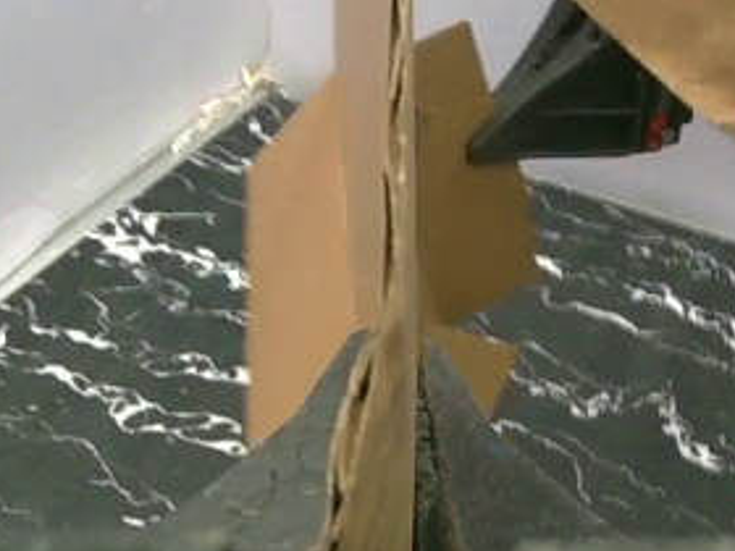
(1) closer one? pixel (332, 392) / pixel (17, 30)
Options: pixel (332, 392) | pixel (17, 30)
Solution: pixel (332, 392)
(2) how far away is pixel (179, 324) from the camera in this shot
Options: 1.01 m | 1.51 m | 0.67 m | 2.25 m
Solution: 0.67 m
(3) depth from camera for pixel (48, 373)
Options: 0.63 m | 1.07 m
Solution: 0.63 m
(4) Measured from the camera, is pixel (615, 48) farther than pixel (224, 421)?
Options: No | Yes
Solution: No
